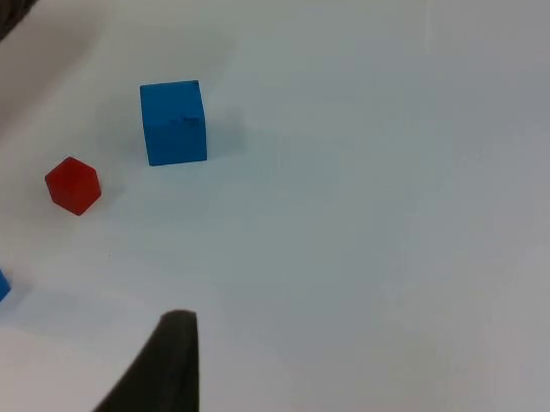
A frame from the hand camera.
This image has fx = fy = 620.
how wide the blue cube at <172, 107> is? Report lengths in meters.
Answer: 0.048 m
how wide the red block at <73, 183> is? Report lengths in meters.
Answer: 0.039 m
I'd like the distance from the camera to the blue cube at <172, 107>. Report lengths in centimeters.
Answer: 49.3 cm
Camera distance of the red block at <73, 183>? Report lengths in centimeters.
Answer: 47.1 cm
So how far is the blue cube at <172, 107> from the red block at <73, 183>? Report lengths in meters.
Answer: 0.097 m
